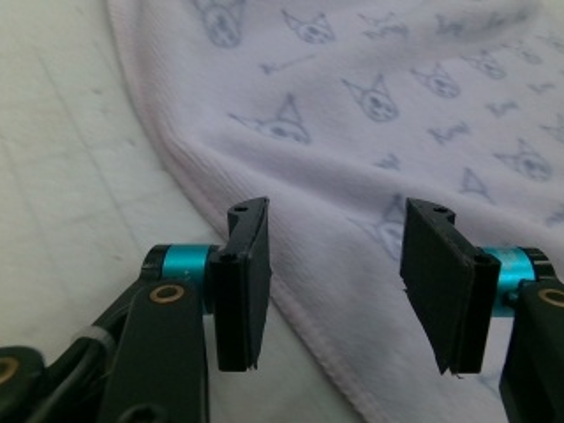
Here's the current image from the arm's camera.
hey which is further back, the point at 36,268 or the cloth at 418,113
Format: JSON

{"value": "cloth at 418,113"}

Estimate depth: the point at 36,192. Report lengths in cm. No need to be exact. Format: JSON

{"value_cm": 11}

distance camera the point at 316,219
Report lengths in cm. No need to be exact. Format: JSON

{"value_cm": 12}

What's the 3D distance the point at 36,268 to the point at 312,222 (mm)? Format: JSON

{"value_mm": 73}

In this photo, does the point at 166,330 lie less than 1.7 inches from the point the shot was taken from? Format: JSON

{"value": false}

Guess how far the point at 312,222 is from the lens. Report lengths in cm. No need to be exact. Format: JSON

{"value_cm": 11}

